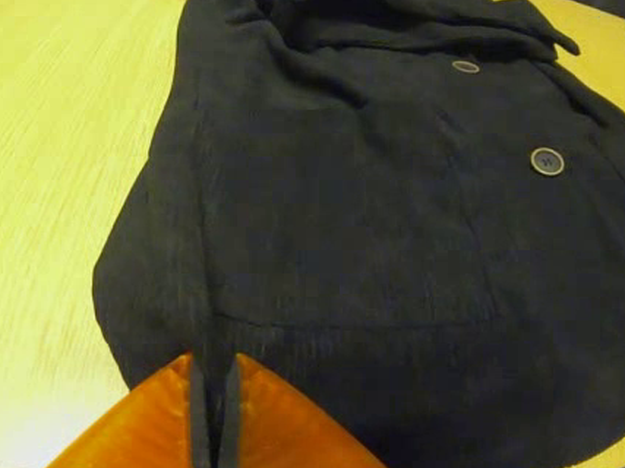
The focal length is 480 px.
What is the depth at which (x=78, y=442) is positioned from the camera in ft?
0.30

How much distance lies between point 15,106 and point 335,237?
0.18 meters

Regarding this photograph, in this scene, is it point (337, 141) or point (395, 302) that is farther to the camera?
point (337, 141)

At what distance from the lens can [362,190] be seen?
207 mm

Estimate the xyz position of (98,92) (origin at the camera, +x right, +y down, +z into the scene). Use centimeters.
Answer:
(-11.4, -8.6, 22.0)

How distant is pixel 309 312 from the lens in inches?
6.50

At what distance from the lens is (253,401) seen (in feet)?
0.39

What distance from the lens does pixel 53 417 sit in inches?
4.66

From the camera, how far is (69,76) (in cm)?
22.6

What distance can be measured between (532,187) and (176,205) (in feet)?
0.60

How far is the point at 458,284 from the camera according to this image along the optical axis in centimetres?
18.2

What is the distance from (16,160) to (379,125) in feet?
0.59

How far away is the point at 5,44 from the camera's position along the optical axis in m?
0.24

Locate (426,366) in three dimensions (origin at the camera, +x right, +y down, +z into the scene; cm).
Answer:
(4.2, 5.4, 15.8)

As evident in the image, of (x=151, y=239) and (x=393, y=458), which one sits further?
(x=151, y=239)

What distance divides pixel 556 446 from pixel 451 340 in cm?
6.9

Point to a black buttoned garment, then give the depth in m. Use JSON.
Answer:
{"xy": [401, 227], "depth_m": 0.197}

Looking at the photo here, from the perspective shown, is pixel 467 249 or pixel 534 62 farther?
pixel 534 62
